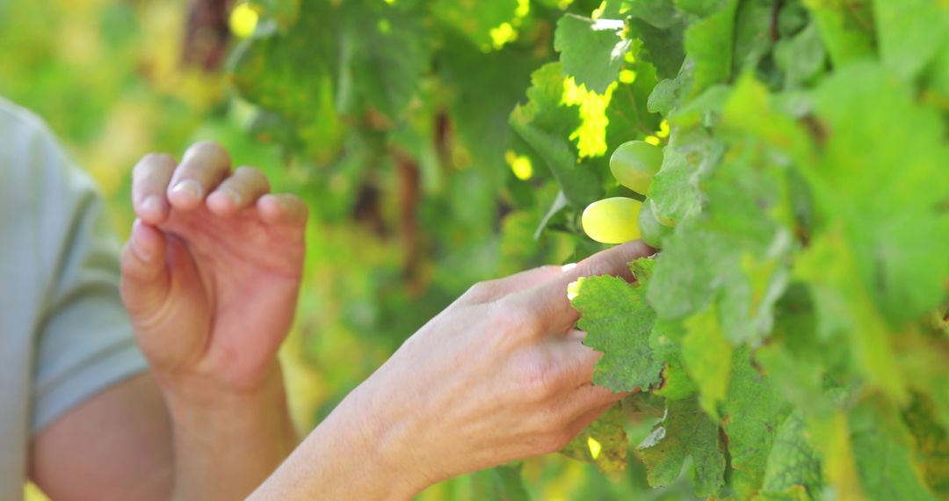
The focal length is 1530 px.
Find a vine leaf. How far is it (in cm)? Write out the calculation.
Pixel: (618, 330)
Edges: (600, 276), (636, 388)
Size in the image = sqrt((636 - 600)**2 + (388 - 276)**2) = 118 px
True size ~ 4.2 cm
Distance from the camera = focal length * true size / size in the image = 1530 * 4.2 / 118 = 54.5 cm
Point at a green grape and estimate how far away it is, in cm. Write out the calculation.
Pixel: (612, 220)
Edges: (583, 224), (639, 216)
Size in the image = sqrt((639 - 583)**2 + (224 - 216)**2) = 57 px
True size ~ 2.1 cm
Distance from the camera = focal length * true size / size in the image = 1530 * 2.1 / 57 = 56.4 cm
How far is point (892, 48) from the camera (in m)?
0.436
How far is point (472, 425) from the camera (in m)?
0.559
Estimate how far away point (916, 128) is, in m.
0.421
